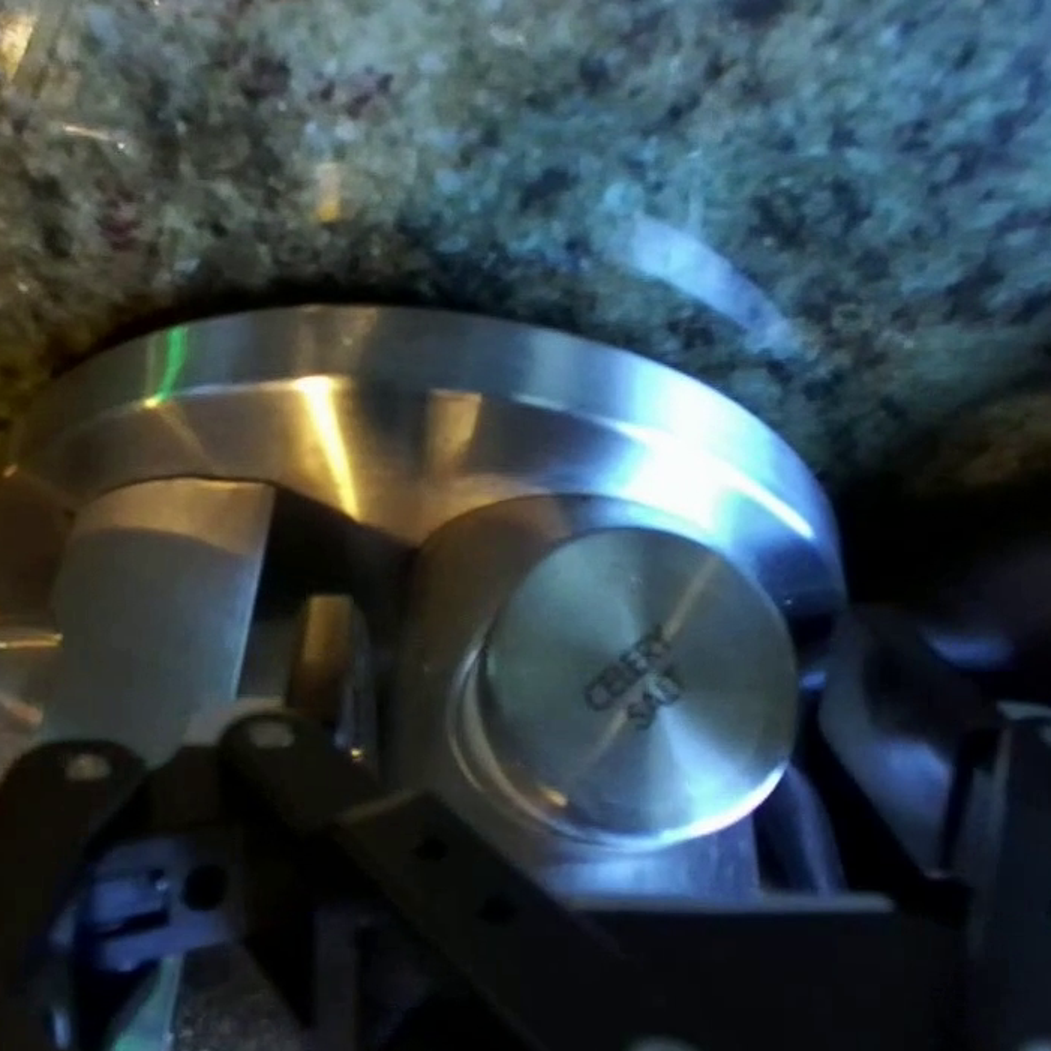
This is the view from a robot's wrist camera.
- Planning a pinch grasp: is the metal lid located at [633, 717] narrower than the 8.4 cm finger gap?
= yes
